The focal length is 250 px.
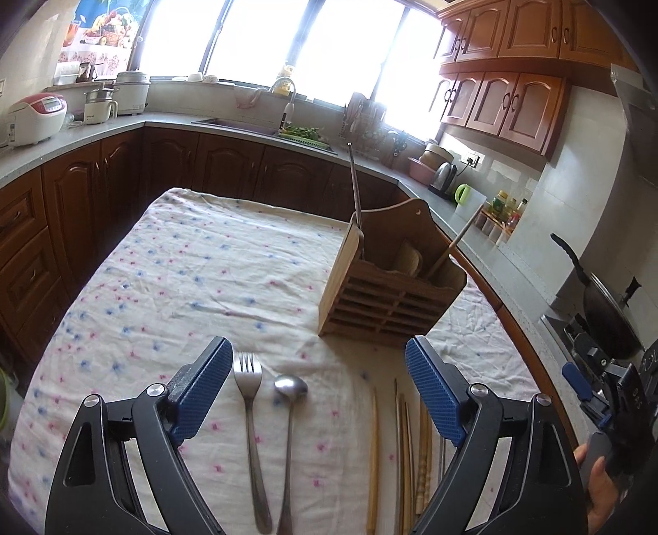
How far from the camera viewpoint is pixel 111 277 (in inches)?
9.99

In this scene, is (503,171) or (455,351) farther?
(503,171)

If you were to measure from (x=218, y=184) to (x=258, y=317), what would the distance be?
113.5cm

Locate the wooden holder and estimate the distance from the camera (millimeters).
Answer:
(391, 283), 261 millimeters

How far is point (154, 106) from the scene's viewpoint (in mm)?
1290

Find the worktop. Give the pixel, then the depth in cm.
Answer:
(172, 263), 31.9 cm

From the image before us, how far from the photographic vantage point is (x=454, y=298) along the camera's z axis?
27.4 cm

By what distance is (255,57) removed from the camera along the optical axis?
1.351m

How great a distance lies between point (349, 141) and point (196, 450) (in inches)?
65.69

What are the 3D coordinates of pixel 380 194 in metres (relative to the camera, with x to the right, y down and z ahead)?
(0.339, -0.406, 1.286)

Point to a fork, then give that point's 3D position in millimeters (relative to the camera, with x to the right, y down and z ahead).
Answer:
[249, 395], at (-61, 115, 208)

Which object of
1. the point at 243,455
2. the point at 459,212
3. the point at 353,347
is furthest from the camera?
the point at 459,212

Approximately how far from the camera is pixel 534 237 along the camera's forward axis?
27.64 inches

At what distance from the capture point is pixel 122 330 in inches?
8.26

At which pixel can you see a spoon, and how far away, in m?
[292, 398], 0.227 m

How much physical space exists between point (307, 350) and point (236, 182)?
1.154 m

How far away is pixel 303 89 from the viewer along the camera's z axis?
1.478 metres

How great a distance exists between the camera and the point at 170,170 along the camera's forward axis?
1.125 metres

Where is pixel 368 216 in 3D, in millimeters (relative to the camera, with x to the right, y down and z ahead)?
(60, -62, 285)

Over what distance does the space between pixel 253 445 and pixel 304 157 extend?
47.87 inches

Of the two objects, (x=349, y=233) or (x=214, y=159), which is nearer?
(x=349, y=233)
